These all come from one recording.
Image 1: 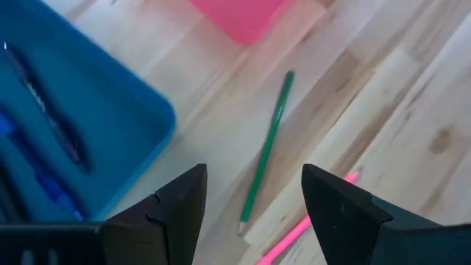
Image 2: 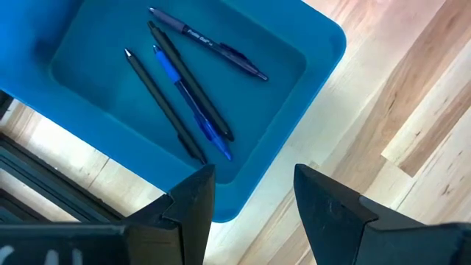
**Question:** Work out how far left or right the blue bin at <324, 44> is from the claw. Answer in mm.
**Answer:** 67 to the right

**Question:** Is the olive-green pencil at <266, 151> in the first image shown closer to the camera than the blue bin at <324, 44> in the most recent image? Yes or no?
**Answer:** No

